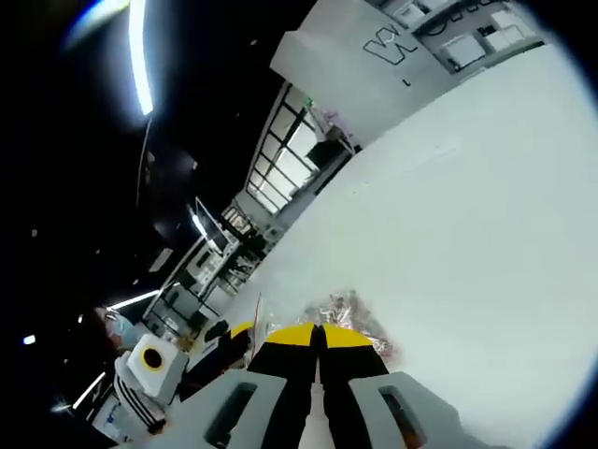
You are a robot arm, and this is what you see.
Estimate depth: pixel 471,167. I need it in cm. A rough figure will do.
Looks like 16 centimeters.
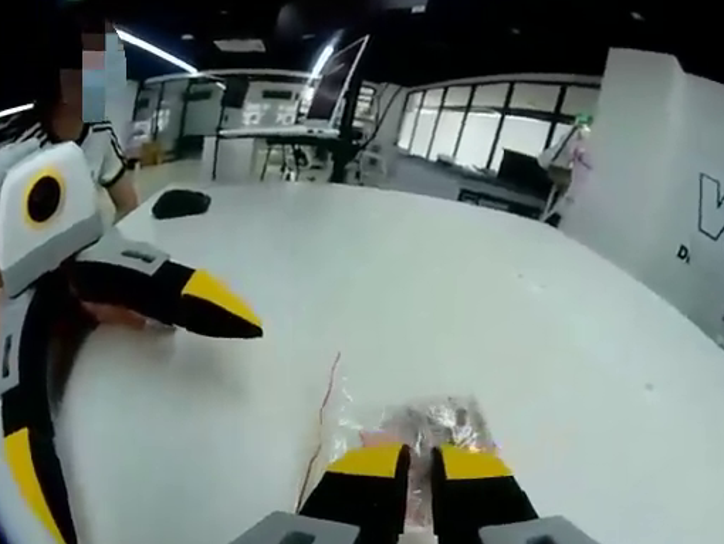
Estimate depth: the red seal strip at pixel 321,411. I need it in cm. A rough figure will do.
Looks like 16 centimeters.
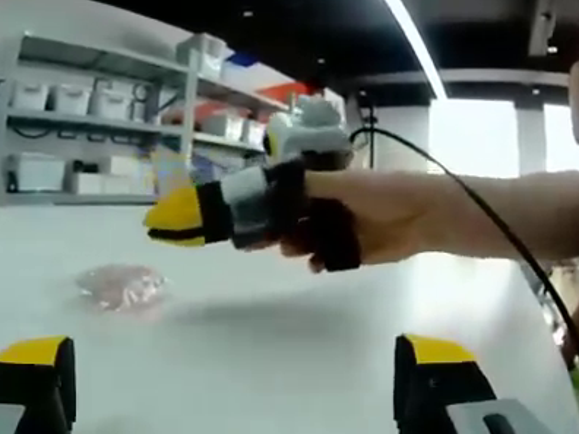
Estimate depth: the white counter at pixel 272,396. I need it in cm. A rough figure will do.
Looks like 15 centimeters.
